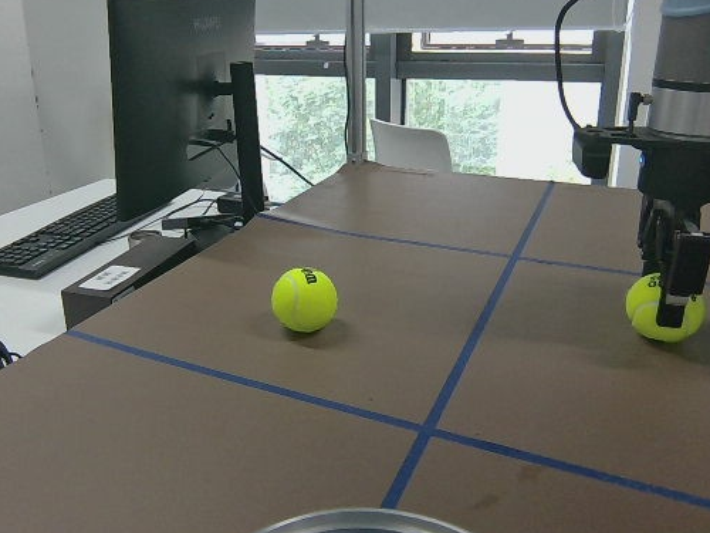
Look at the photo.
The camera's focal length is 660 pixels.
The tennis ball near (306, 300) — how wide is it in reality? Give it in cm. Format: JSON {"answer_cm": 6.8}
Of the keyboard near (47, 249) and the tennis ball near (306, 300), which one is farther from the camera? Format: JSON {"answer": "keyboard"}
